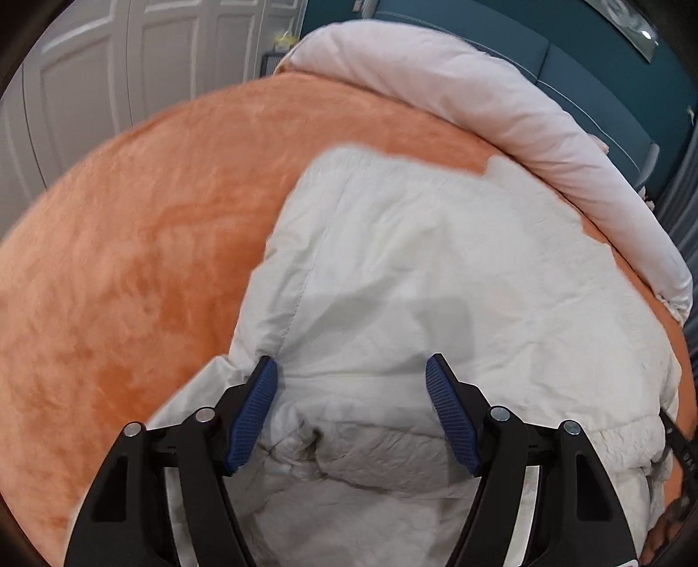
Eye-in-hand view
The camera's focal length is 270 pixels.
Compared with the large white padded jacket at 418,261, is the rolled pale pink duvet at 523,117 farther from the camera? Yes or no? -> yes
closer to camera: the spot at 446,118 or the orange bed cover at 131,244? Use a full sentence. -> When the spot at 446,118 and the orange bed cover at 131,244 are compared by distance to the camera, the closer is the orange bed cover at 131,244.
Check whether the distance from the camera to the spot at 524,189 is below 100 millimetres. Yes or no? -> no
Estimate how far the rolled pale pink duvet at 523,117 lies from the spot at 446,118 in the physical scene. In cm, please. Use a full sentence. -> A straight line from the spot at 446,118 to the rolled pale pink duvet at 523,117 would be 18.5 centimetres long.
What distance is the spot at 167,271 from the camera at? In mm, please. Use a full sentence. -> In this image, the depth of the spot at 167,271 is roughly 136 millimetres.
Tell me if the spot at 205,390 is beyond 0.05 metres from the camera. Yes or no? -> yes
